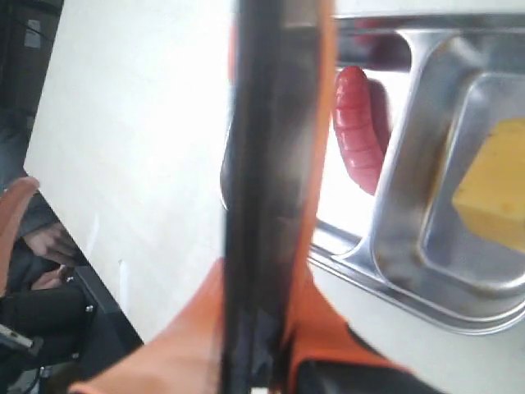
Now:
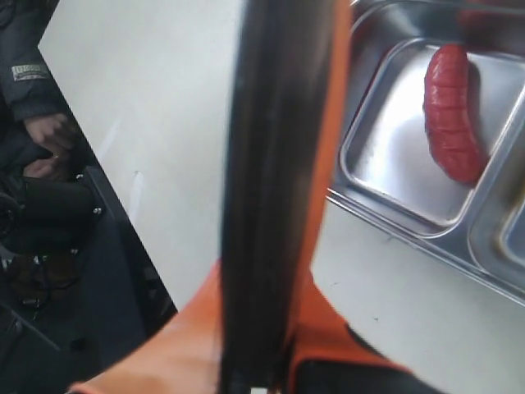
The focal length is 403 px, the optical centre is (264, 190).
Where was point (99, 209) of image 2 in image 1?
[91, 307]
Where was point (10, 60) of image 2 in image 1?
[2, 182]
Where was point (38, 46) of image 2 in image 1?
[23, 166]
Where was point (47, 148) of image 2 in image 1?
[52, 259]
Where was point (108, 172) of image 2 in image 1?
[97, 268]
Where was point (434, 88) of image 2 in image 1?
[338, 111]
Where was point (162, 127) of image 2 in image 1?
[134, 212]
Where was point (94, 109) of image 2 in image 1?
[77, 211]
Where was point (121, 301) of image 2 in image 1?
out of view
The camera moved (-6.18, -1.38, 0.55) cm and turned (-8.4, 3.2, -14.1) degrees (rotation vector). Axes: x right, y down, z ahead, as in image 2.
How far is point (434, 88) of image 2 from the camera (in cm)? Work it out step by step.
In image 1: (338, 111)
Lens distortion: small
Without the rotation = (338, 111) rotated by (8.4, -3.2, 14.1) degrees = (342, 68)
Shift in x = 342 - 434 = -92 px
Pixels from centre = 342 - 264 = 78 px
Depth = (focal length · move right - pixels from centre · move ahead) / shift = (403 · (-6.18) - 78 · 0.55) / (-92) = (-2490.54 - 42.9) / (-92) = -2533.44 / (-92) = 27.5 cm
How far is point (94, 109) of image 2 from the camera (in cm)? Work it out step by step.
In image 1: (77, 211)
Lens distortion: small
Without the rotation = (77, 211) rotated by (8.4, -3.2, 14.1) degrees = (55, 101)
Shift in x = 55 - 94 = -39 px
Pixels from centre = 55 - 264 = -209 px
Depth = (focal length · move right - pixels from centre · move ahead) / shift = (403 · (-6.18) - (-209) · 0.55) / (-39) = (-2490.54 - (-114.95)) / (-39) = -2375.59 / (-39) = 60.9 cm
